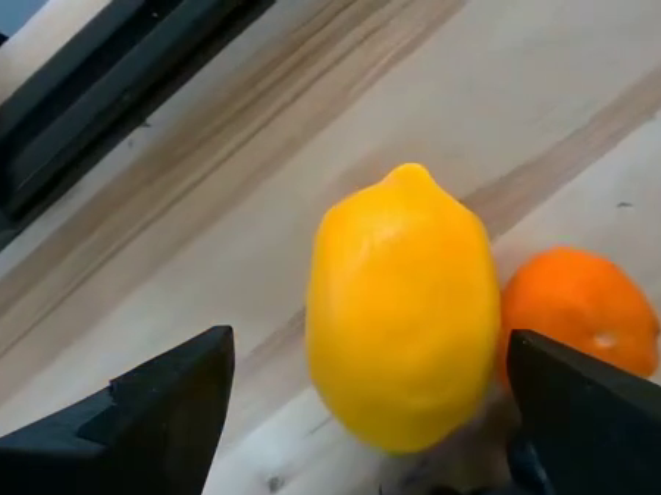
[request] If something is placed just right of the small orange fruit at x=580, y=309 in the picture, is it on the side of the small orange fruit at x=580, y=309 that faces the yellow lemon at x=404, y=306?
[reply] No
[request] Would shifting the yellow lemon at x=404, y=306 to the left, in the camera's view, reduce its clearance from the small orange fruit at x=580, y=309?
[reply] No
